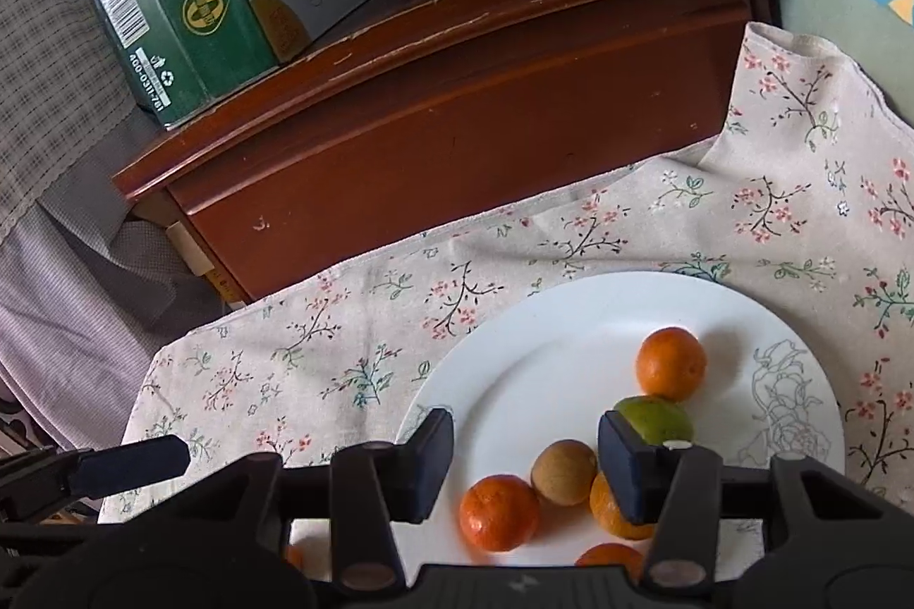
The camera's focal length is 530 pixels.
### Is the brown fruit located at column 562, row 475 more than 10mm wide, edge to edge? (Y/N)
Y.

### Do you think the brown fruit located at column 562, row 475 or the white plate located at column 534, row 379 is closer to the camera?
The closer one is the brown fruit.

### What is the direct line distance between the white plate located at column 534, row 379 and the brown fruit located at column 562, row 475?
approx 71mm

### How far is the green fruit located at column 660, row 421 from where the picture was taken?
That's 201mm.

